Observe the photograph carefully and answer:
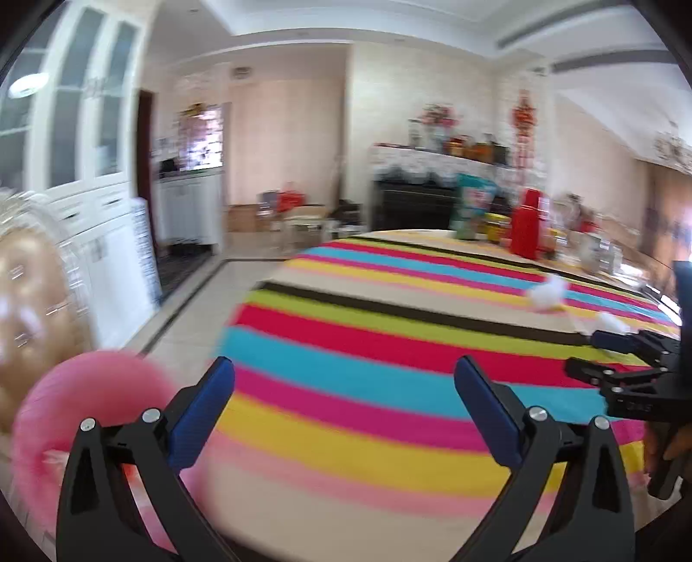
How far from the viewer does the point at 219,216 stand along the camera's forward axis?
292.4 cm

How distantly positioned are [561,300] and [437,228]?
2.06m

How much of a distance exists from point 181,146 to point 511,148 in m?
3.93

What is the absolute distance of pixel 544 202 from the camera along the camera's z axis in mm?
690

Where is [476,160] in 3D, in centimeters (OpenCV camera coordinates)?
(135.9, -127.8, 229.8)

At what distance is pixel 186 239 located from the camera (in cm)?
282.3

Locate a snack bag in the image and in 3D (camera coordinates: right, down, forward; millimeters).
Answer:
(473, 207), at (445, -265, 824)

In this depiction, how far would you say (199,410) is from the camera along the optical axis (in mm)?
78

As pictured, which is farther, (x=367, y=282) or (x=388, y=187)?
(x=388, y=187)

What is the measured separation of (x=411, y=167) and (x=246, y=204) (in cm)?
265.1

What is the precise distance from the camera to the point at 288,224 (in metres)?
2.79

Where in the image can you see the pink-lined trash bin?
[86,397]

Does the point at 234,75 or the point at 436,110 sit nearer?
the point at 436,110

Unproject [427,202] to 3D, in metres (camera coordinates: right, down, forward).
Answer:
(0.763, -0.751, 2.298)

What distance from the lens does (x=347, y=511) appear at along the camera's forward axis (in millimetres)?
143

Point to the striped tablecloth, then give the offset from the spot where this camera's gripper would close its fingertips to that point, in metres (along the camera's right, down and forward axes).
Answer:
[367, 346], offset (0.029, 0.046, 0.208)

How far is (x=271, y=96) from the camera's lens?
10.602ft

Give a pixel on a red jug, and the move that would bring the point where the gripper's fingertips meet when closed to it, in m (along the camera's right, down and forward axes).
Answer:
(526, 225), offset (0.606, -0.232, 0.598)

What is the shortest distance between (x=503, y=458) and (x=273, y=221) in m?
4.07

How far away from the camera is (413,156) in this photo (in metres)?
2.26

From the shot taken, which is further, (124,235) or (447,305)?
(124,235)
